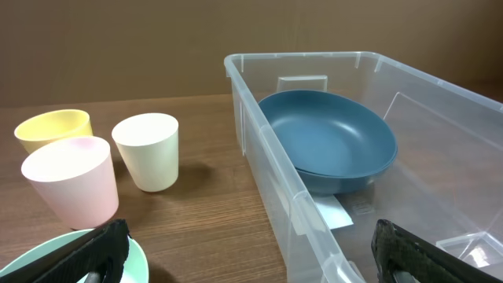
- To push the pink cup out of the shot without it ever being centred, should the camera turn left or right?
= right
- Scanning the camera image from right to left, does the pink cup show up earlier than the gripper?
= no
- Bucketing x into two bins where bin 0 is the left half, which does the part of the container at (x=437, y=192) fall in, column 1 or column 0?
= column 1
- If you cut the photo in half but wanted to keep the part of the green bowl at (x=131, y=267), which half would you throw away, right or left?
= right
